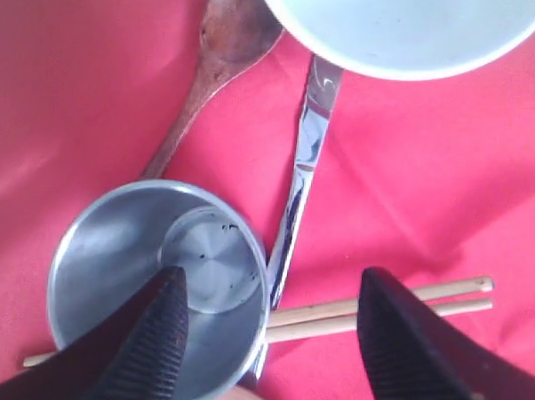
To be in line with the red cloth at pixel 435,187, the fingertips should slide 80 millimeters right.
For the fingertips to be even with the red cloth at pixel 435,187, the arm must advance 97 millimeters.
